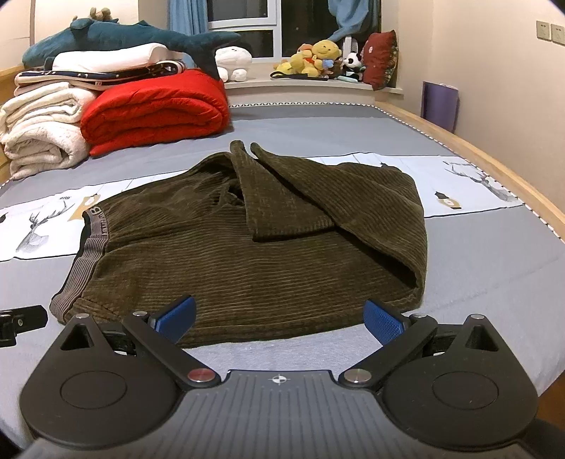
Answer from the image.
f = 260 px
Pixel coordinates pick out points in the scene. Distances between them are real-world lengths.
Prompt: So how far is the spot at pixel (377, 256) from the spot at pixel (116, 248)? Answer in a sentence.
Response: Measured point to point, the spot at pixel (377, 256) and the spot at pixel (116, 248) are 41.8 centimetres apart.

Prompt: So how far is the spot at pixel (394, 237) from the spot at pixel (74, 268)? Answer in a sentence.
Response: Measured point to point, the spot at pixel (394, 237) and the spot at pixel (74, 268) are 49.1 centimetres apart.

Prompt: So how far is the spot at pixel (84, 165) from the spot at pixel (396, 133)? Answer in a sentence.
Response: Measured point to point, the spot at pixel (84, 165) and the spot at pixel (396, 133) are 123.9 centimetres apart.

Prompt: Can you see whether the spot at pixel (120, 216) or the spot at pixel (74, 268) is farther from the camera? Answer in a sentence.
Response: Between the spot at pixel (120, 216) and the spot at pixel (74, 268), the one lying at greater depth is the spot at pixel (120, 216).

Prompt: When you look at this picture and think about how far things are from the camera, which would you say is nearer, the spot at pixel (394, 237) or the spot at pixel (396, 133)? Answer in a sentence.
Response: In the depth comparison of the spot at pixel (394, 237) and the spot at pixel (396, 133), the closer one is the spot at pixel (394, 237).

Prompt: Where along the depth axis is the spot at pixel (116, 248), counting from the camera? Answer in a sentence.
Response: The estimated depth of the spot at pixel (116, 248) from the camera is 38.4 centimetres.

Prompt: Which is at a greater distance from the camera, the spot at pixel (84, 165) or the spot at pixel (377, 256)? Answer in a sentence.
Response: When the spot at pixel (84, 165) and the spot at pixel (377, 256) are compared by camera distance, the farther is the spot at pixel (84, 165).

